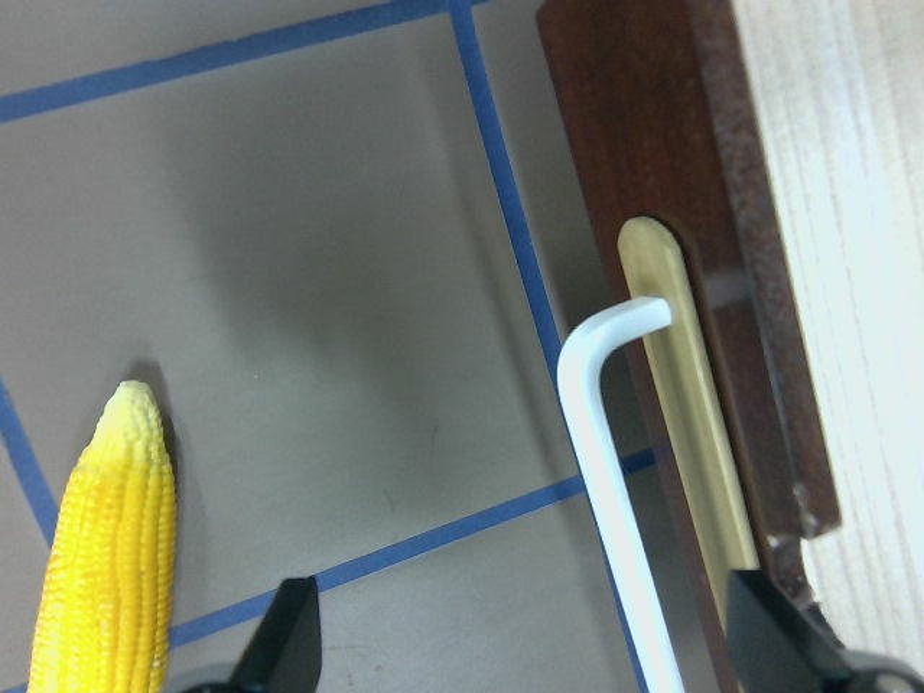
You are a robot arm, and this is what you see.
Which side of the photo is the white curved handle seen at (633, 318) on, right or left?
Right.
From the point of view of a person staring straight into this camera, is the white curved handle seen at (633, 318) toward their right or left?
Left.
